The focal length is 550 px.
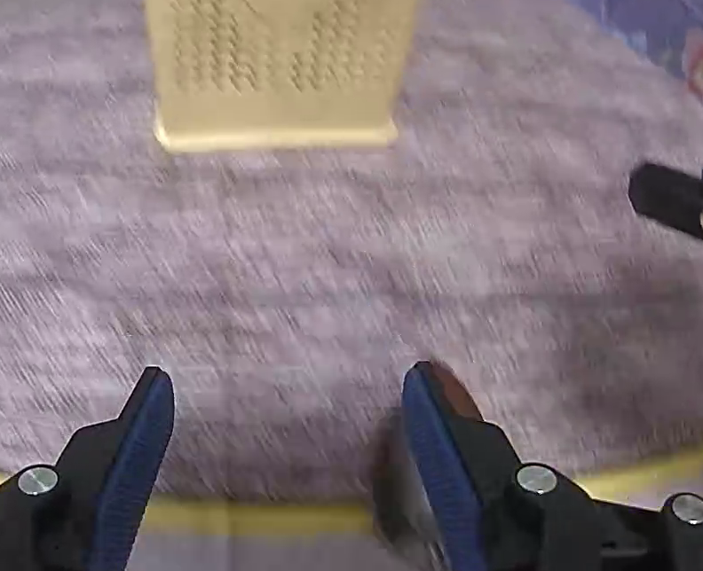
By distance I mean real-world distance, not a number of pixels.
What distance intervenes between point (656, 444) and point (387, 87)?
8.59 inches

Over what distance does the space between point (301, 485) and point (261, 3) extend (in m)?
0.20

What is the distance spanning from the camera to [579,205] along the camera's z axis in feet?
0.96

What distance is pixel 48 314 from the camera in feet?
0.65

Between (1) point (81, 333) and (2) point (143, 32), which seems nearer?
(1) point (81, 333)

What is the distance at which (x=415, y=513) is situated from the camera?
17.5 centimetres

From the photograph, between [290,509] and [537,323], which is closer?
[290,509]

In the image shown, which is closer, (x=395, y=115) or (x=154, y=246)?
(x=154, y=246)

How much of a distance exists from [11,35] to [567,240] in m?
0.42

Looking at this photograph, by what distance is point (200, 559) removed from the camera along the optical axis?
0.15 m

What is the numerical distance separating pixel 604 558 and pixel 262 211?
212 mm

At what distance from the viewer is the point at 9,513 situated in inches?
2.47

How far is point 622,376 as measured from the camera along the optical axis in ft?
0.73

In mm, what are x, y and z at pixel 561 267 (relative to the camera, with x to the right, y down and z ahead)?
(105, -7, 258)

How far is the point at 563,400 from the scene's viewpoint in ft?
0.69

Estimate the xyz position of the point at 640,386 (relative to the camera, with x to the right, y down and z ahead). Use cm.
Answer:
(13.1, 4.7, 21.9)

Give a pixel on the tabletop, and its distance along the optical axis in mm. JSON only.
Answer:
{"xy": [22, 262], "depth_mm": 209}

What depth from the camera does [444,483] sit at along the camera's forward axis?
3.64 inches
